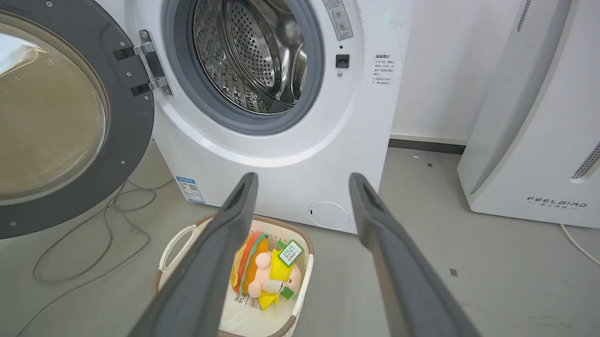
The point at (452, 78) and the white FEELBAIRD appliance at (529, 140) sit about 0.373 m from each other.
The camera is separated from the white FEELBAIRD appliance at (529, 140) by 0.512 m.
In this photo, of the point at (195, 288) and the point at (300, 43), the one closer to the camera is the point at (195, 288).
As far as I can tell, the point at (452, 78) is 0.791 m from the camera.
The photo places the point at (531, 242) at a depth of 0.612 m.
